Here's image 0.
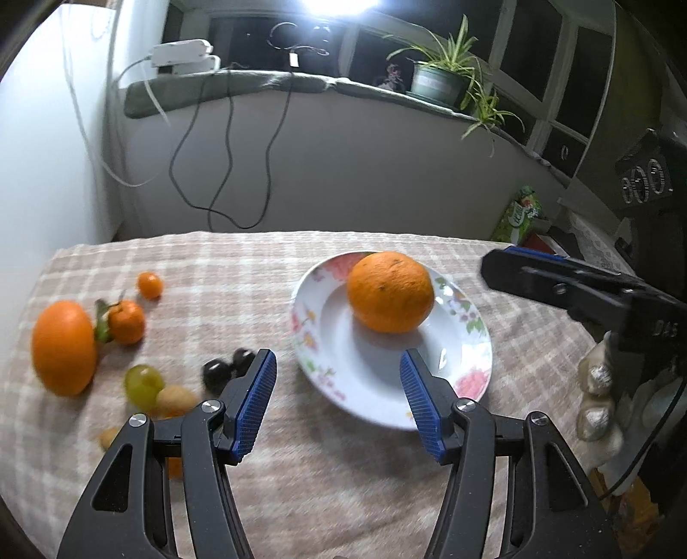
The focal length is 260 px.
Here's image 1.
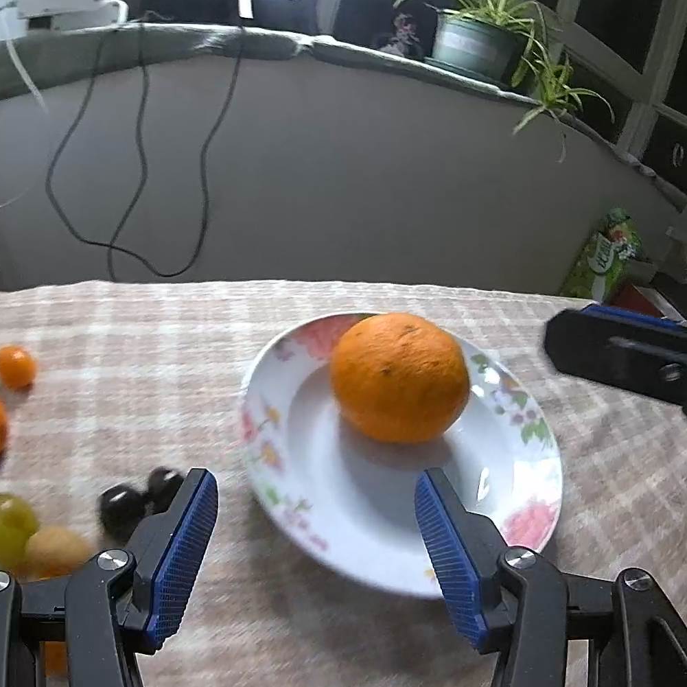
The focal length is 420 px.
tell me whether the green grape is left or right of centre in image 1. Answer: left
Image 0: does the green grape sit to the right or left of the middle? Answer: left
